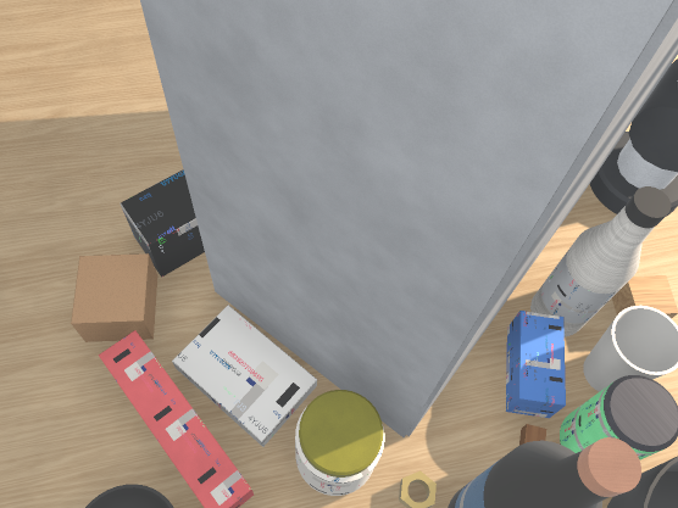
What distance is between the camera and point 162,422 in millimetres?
647

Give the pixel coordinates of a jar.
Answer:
(338,442)

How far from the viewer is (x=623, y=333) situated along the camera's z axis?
27.59 inches

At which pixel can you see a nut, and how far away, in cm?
(428, 487), 65.4 cm

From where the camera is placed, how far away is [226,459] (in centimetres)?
63.5

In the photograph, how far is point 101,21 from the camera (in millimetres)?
925

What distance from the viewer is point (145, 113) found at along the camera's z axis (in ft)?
2.81

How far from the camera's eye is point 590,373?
71.1 cm

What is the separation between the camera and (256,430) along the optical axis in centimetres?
66.0

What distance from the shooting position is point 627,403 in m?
0.59

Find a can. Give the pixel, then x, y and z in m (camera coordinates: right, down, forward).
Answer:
(626,417), at (0.243, 0.138, 0.586)

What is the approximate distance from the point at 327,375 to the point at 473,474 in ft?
0.57

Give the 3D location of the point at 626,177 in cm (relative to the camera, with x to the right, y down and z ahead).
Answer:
(33.7, -9.0, 80.5)

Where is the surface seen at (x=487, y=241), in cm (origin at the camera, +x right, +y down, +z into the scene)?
(7.4, -0.6, 34.1)
